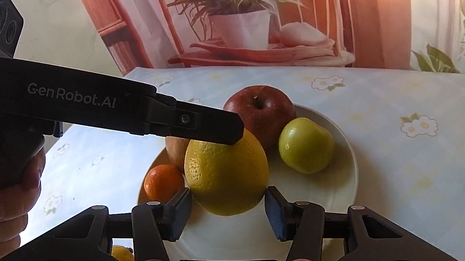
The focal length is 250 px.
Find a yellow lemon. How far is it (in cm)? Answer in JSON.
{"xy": [227, 179], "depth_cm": 12.8}
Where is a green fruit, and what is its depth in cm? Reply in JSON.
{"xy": [306, 145], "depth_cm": 19.0}
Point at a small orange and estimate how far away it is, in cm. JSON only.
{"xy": [163, 180], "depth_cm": 21.3}
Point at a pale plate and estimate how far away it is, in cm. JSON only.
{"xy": [244, 236], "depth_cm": 18.6}
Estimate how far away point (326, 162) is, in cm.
19.1
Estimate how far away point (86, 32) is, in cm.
84.1
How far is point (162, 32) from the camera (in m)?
0.595
